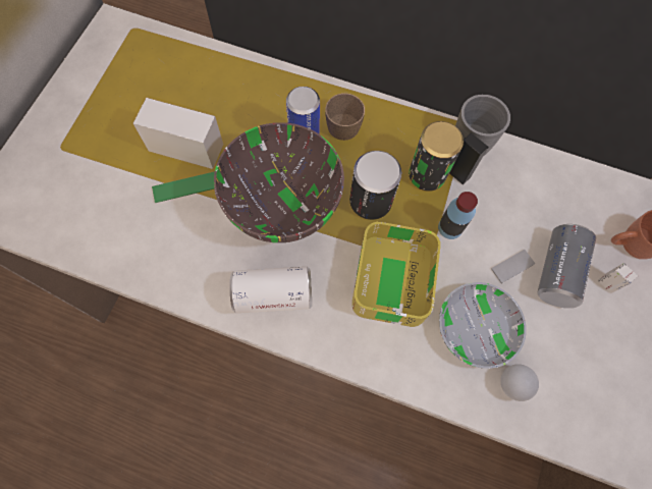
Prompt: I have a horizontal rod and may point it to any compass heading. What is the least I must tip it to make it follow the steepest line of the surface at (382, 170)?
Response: 0 deg

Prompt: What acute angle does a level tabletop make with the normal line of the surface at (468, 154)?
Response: 0 deg

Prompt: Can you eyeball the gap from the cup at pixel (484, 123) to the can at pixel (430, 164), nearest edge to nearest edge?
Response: 38 millimeters

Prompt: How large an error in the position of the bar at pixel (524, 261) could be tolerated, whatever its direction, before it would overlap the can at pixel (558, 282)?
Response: 16 millimeters

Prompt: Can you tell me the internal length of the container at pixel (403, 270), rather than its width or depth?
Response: 136 millimeters

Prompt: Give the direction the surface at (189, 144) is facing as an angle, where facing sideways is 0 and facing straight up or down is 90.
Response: 1 deg

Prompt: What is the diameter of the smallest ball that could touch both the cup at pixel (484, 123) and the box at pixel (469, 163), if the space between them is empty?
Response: 20 millimeters

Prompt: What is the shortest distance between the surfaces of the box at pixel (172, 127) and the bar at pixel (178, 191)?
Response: 8 millimeters

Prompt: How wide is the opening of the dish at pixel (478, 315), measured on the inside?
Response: 127 millimeters

